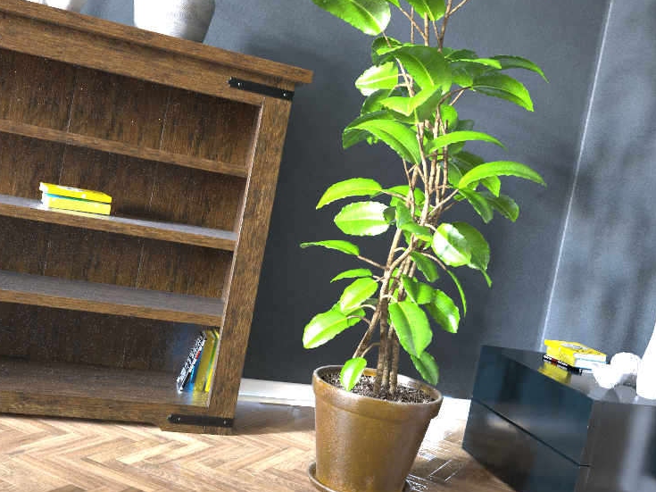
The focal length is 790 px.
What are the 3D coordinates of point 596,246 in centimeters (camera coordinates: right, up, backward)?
(106, 0, -308)

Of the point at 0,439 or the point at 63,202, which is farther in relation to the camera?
the point at 63,202

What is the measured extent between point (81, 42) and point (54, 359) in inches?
42.4

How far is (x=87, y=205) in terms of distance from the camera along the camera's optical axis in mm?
2489

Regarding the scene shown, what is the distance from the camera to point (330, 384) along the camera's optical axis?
227 cm

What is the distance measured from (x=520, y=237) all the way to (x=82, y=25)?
6.18 feet

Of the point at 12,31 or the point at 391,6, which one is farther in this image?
the point at 391,6

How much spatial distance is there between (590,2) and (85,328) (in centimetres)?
234

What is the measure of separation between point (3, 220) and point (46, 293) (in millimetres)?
392

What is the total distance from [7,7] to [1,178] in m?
0.64

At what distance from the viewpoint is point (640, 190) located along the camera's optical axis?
9.48 feet

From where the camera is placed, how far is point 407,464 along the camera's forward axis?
86.1 inches

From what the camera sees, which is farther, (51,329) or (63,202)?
(51,329)

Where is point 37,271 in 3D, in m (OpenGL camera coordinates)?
(-0.95, -0.09, -2.67)

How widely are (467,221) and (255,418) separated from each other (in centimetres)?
114

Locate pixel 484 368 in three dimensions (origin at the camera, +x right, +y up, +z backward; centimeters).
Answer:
(55, -43, -274)

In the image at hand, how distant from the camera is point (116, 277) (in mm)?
2741

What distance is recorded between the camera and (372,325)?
2.17 metres

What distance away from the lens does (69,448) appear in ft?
7.21

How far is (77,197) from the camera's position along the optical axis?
101 inches

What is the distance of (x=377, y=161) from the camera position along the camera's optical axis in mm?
3018

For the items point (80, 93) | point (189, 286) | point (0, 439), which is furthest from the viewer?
point (189, 286)

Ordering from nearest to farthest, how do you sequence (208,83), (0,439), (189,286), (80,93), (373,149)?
(0,439) → (208,83) → (80,93) → (189,286) → (373,149)
